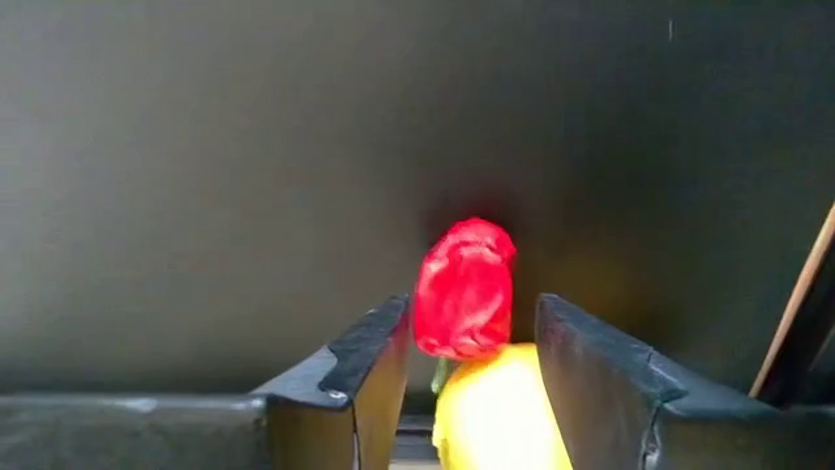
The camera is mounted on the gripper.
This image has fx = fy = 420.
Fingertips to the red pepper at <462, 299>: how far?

Measured from the fingertips, the red pepper at <462, 299> is 0.008 metres away.

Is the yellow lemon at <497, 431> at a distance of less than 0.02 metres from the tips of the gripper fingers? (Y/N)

N.

